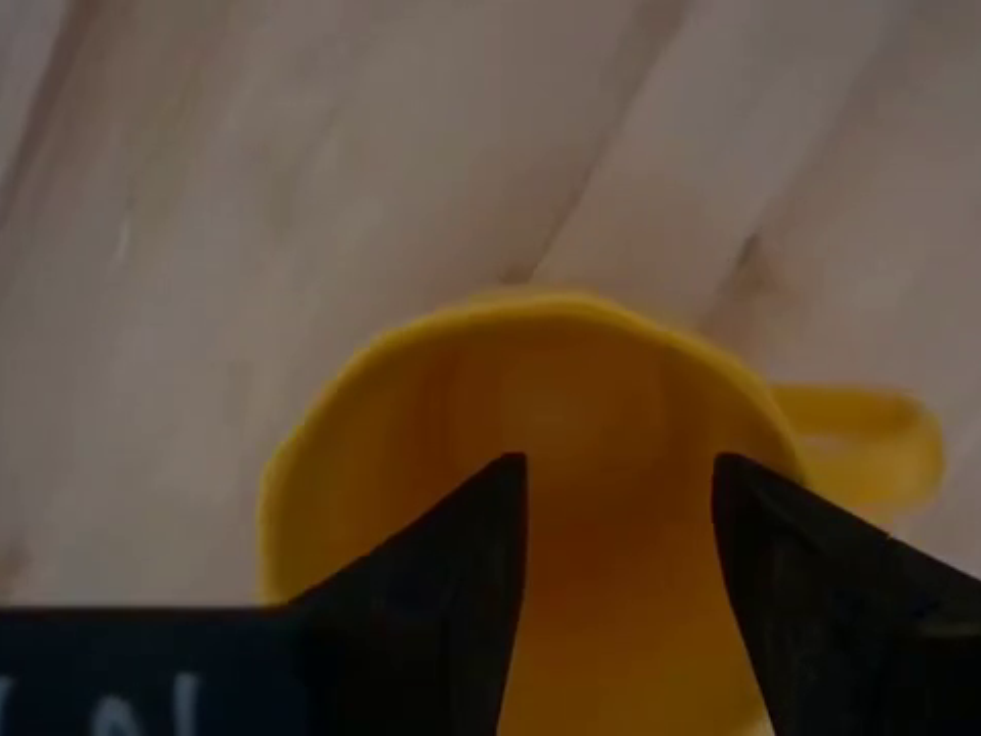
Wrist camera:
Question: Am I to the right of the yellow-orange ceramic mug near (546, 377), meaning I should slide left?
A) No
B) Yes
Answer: B

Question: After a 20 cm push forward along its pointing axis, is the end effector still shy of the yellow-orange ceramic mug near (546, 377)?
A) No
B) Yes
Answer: A

